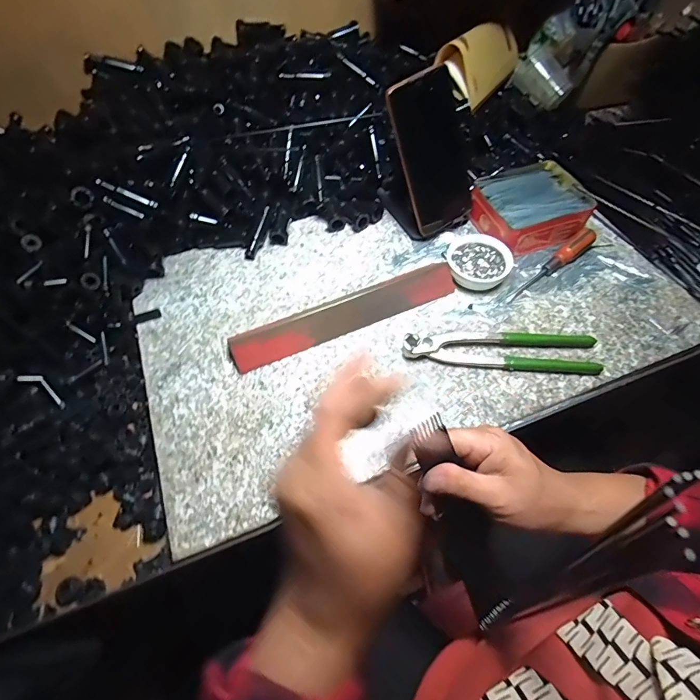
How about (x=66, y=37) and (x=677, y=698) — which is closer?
(x=677, y=698)

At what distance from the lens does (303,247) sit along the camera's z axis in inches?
21.21

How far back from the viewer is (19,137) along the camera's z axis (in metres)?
0.55

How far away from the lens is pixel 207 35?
56.4 cm

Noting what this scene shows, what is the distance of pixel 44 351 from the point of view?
44.9cm

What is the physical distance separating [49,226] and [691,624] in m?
0.65

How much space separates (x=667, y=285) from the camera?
0.49 metres

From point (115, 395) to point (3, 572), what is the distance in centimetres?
17.2

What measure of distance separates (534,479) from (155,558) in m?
0.32

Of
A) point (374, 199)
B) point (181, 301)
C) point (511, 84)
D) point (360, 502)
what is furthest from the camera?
point (511, 84)

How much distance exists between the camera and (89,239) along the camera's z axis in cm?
47.8

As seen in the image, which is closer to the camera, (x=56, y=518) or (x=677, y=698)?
(x=677, y=698)

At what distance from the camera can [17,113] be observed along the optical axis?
0.55 meters

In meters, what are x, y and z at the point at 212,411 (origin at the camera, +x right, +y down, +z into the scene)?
(-0.138, 0.061, 0.416)

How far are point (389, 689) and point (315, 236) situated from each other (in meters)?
0.52

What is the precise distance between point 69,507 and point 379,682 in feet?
1.15

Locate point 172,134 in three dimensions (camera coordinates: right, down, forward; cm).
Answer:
(-22.7, -27.6, 52.9)

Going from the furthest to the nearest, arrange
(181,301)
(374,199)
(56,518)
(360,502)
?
(374,199)
(181,301)
(56,518)
(360,502)

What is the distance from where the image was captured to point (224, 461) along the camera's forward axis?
38.8 centimetres

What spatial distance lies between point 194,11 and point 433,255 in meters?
0.45

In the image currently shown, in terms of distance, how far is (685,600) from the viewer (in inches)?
9.80

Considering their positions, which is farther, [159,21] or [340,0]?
[340,0]

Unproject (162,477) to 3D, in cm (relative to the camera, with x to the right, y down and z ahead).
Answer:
(-17.4, 11.8, 38.3)
